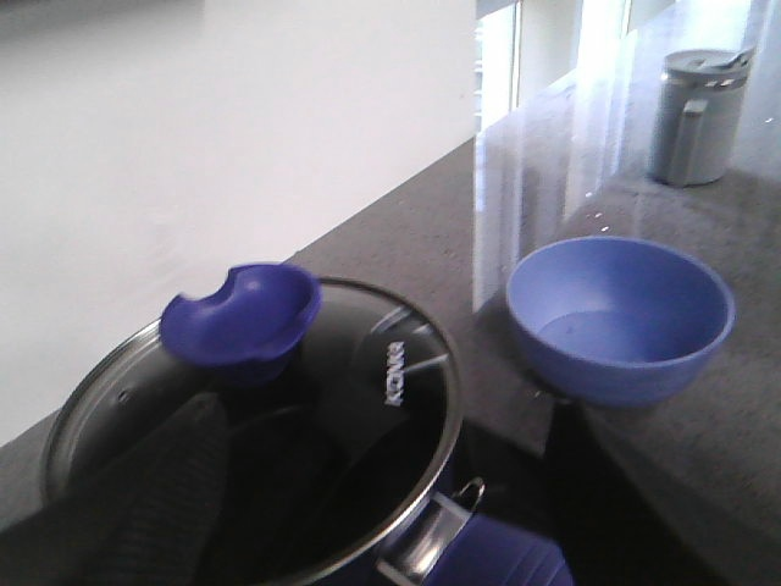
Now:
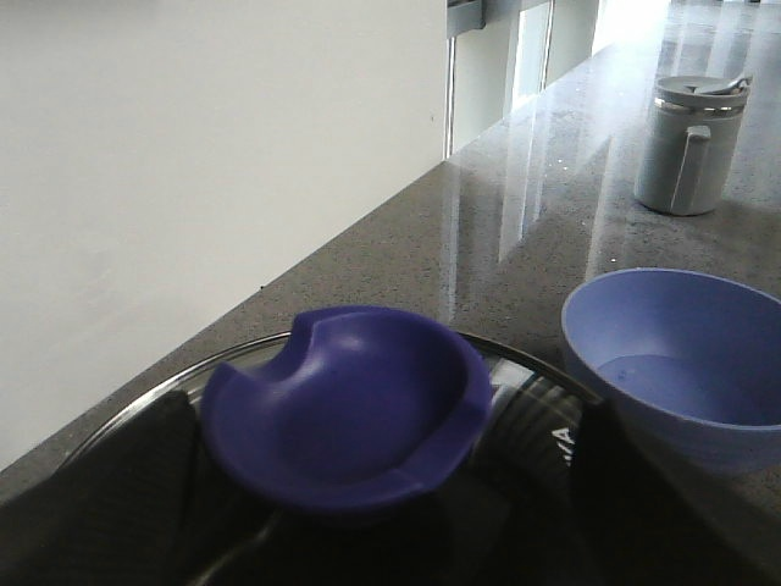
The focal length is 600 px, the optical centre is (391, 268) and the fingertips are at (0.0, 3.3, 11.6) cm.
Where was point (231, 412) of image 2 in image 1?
[177, 320]
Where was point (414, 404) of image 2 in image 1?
[278, 319]
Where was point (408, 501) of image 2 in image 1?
[250, 362]
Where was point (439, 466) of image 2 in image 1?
[276, 349]
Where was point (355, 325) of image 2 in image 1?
[259, 274]
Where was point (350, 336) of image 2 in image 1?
[256, 281]
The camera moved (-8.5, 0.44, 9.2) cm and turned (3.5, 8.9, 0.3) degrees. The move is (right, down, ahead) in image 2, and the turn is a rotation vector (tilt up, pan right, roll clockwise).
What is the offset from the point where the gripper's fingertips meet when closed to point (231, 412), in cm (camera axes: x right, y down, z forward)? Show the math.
Match in image 1: (177, 320)
Lens distortion: small
Corrected for the turn = (177, 320) rotated by (-3.5, -8.9, -0.3) degrees = (63, 364)
Shift in x = 63 - 231 = -168 px
Pixels from centre = 63 - 391 = -328 px
Depth = (focal length * move right - pixels from centre * move ahead) / shift = (600 * (-8.5) - (-328) * 9.2) / (-168) = (-5100 - (-3017.6)) / (-168) = -2082.4 / (-168) = 12.4 cm
Right of the camera = (x - centre x) * depth / focal length = (231 - 391) * 12.4 / 600 = -3.3 cm
Down from the camera = (y - centre y) * depth / focal length = (412 - 268) * 12.4 / 600 = 3.0 cm
Offset = (right, down, depth) - fingertips = (-3.3, 3.0, 12.4) - (0.0, 3.3, 11.6) = (-3.3, -0.3, 0.8) cm
Between the fingers? maybe
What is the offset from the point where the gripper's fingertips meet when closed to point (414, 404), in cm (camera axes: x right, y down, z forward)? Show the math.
Match in image 1: (278, 319)
Lens distortion: small
Corrected for the turn = (278, 319) rotated by (-3.5, -8.9, -0.3) degrees = (177, 360)
Shift in x = 177 - 414 = -237 px
Pixels from centre = 177 - 391 = -214 px
Depth = (focal length * move right - pixels from centre * move ahead) / shift = (600 * (-8.5) - (-214) * 9.2) / (-237) = (-5100 - (-1968.8)) / (-237) = -3131.2 / (-237) = 13.2 cm
Right of the camera = (x - centre x) * depth / focal length = (414 - 391) * 13.2 / 600 = 0.5 cm
Down from the camera = (y - centre y) * depth / focal length = (404 - 268) * 13.2 / 600 = 3.0 cm
Offset = (right, down, depth) - fingertips = (0.5, 3.0, 13.2) - (0.0, 3.3, 11.6) = (0.5, -0.3, 1.6) cm
Between the fingers? no
